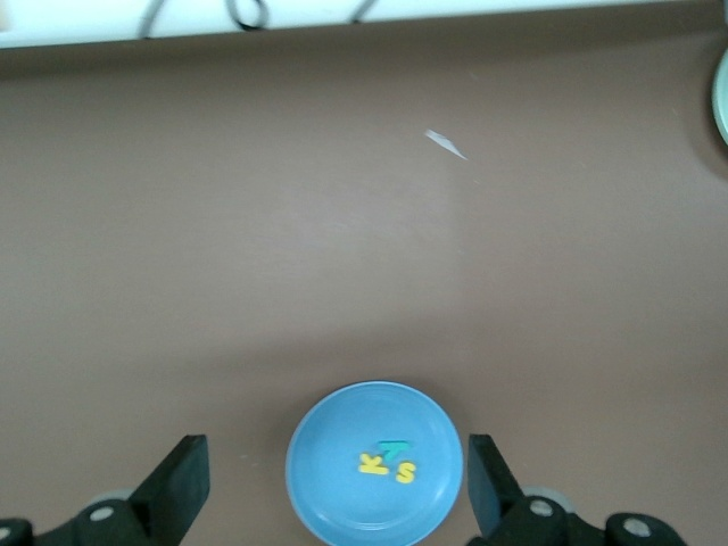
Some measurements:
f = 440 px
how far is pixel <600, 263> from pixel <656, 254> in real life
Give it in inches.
3.0 in
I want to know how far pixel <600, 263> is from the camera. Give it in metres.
0.538 m
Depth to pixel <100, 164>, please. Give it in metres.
0.494 m
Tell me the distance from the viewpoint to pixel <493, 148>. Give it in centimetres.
52.7 cm
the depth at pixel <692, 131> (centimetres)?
54.6 cm
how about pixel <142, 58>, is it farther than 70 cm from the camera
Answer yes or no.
No
